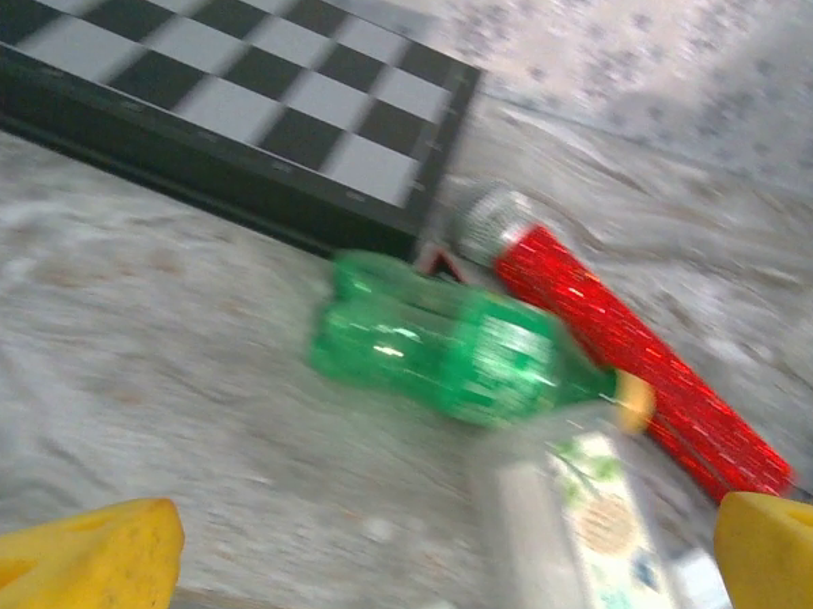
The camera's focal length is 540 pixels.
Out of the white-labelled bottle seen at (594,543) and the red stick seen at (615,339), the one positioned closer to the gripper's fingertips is the white-labelled bottle.
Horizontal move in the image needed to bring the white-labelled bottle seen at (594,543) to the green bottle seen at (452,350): left.
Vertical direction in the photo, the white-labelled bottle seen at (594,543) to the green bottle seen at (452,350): up.
